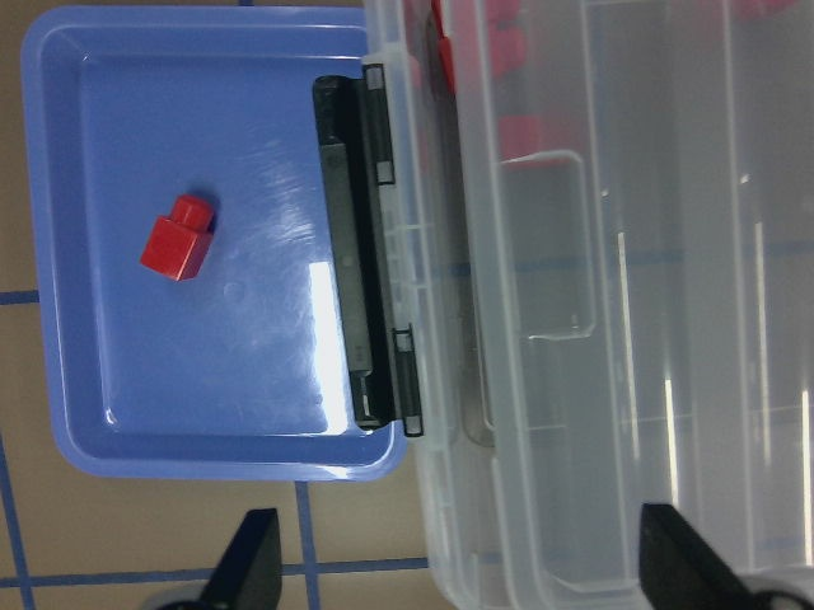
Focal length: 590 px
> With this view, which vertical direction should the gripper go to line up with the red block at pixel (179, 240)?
up
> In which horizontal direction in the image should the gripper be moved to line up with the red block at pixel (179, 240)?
left
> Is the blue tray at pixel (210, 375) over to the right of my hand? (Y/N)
N
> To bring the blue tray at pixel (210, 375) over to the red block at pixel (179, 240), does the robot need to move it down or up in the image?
up
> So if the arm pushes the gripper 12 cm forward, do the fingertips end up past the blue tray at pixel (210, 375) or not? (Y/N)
N
